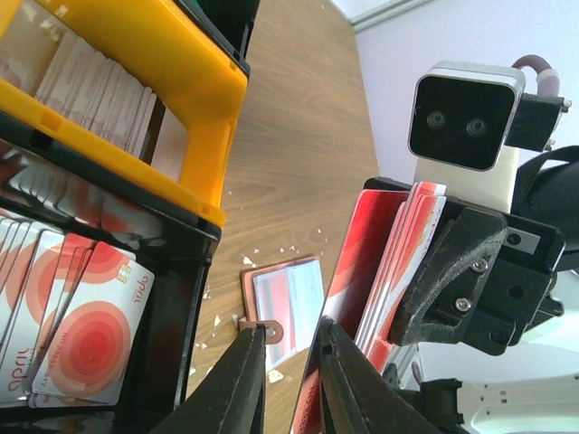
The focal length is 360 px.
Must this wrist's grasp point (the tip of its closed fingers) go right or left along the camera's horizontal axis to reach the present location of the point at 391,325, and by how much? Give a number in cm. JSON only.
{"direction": "right", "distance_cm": 3.4}

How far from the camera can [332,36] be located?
2.191ft

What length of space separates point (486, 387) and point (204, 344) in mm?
413

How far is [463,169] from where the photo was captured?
0.18 m

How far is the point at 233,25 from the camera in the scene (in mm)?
347

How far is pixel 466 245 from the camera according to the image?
143 millimetres

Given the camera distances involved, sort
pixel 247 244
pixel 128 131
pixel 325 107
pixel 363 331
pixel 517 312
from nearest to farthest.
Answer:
pixel 363 331 → pixel 517 312 → pixel 128 131 → pixel 247 244 → pixel 325 107

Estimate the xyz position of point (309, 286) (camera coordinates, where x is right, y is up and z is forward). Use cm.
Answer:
(2.7, -8.1, 44.1)

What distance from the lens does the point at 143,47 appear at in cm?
23.1

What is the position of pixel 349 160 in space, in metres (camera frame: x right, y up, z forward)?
(0.112, 0.110, 0.650)

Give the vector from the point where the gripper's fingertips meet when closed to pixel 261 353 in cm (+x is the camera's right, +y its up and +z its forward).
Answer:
(-0.7, 0.2, -1.0)

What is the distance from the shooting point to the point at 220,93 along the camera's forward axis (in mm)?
267

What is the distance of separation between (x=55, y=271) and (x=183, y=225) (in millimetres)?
76

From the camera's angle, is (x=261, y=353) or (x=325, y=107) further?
(x=325, y=107)

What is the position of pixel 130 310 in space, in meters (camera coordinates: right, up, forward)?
(-0.105, -0.060, 0.235)

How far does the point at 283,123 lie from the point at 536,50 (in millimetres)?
562

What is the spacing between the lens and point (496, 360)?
0.76m

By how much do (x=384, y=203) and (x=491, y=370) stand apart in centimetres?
83.7

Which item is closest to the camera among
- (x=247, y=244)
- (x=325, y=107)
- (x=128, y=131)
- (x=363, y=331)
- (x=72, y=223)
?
(x=363, y=331)

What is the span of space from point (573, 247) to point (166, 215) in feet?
0.79

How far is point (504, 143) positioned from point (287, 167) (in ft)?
1.03

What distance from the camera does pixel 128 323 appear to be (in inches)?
9.16

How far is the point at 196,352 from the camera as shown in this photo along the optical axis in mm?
288

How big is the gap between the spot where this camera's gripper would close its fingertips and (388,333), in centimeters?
4.2

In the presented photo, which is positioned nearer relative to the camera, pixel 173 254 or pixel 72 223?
pixel 72 223

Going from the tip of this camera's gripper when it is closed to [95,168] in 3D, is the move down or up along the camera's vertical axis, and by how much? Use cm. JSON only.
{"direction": "up", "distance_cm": 5.7}

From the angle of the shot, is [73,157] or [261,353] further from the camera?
[73,157]
